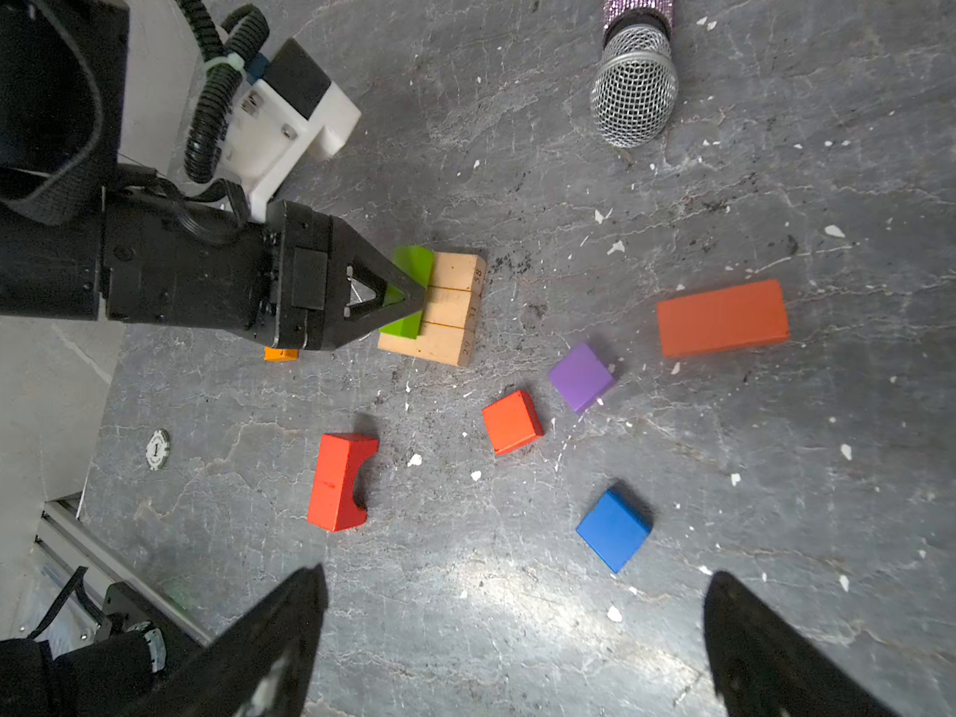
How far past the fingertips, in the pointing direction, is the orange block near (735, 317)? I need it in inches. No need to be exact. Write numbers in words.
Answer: five inches
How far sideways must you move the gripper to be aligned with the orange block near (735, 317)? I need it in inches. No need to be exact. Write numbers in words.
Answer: right five inches
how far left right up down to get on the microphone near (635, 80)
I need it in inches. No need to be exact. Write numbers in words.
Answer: right three inches, up five inches
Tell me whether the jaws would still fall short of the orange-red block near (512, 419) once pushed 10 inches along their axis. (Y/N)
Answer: N
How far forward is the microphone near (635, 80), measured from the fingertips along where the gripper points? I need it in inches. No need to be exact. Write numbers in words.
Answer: eight inches
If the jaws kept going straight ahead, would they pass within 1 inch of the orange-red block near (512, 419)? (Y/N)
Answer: N
